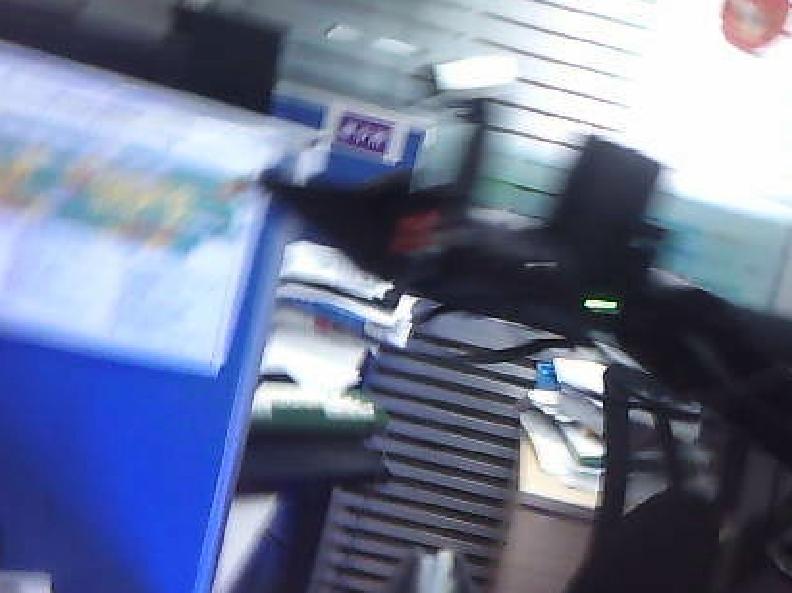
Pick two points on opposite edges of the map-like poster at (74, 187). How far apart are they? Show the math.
True size ~ 21.5 cm
Opposite edges: (34, 336), (106, 74)
Size in pixels = sqrt((106 - 34)**2 + (336 - 74)**2) = 272 px
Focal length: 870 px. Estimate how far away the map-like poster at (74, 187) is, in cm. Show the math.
Distance = focal length * true size / size in pixels = 870 * 21.5 / 272 = 68.8 cm
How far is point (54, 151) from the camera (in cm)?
67.5
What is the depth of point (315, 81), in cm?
161.0
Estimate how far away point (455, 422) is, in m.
1.677
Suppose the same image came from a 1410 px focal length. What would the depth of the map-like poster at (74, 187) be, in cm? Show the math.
Distance = focal length * true size / size in pixels = 1410 * 21.5 / 272 = 111.5 cm
